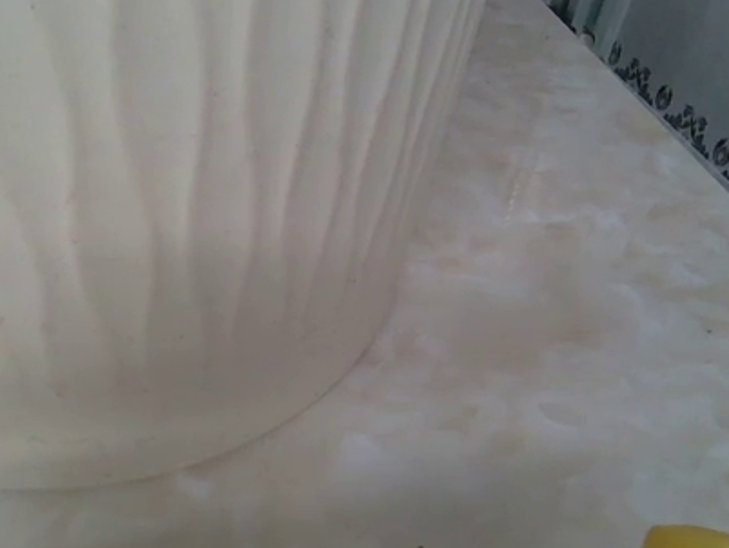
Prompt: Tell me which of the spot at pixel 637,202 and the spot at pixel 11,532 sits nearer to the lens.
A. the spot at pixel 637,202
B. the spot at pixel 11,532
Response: B

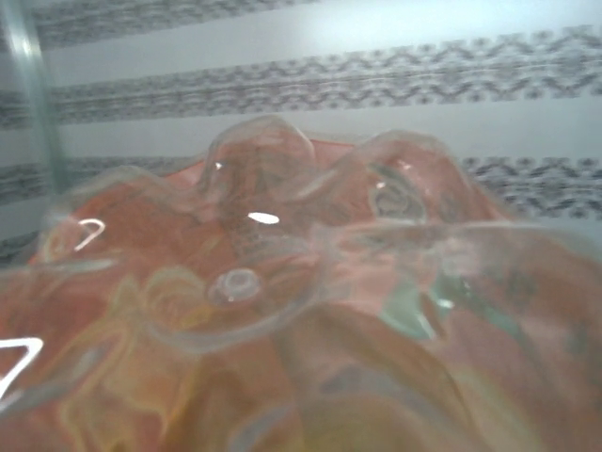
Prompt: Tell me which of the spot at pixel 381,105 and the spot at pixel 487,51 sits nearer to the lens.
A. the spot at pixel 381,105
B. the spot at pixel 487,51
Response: B

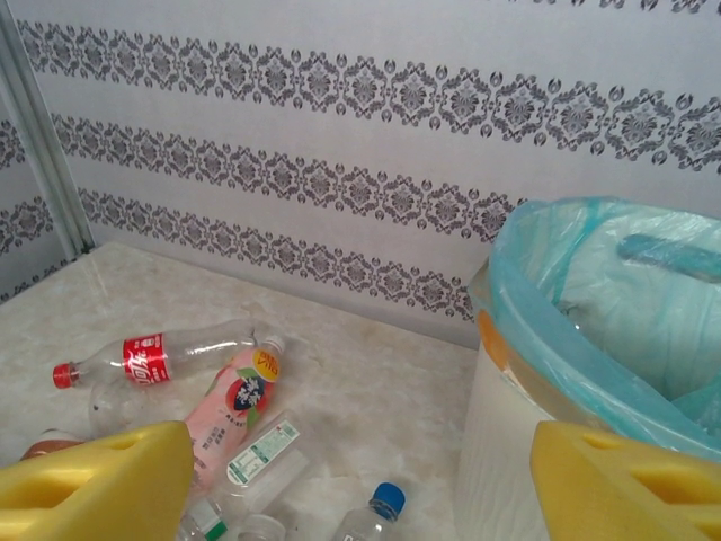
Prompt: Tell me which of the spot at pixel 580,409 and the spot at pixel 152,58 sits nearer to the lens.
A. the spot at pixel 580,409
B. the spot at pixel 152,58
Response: A

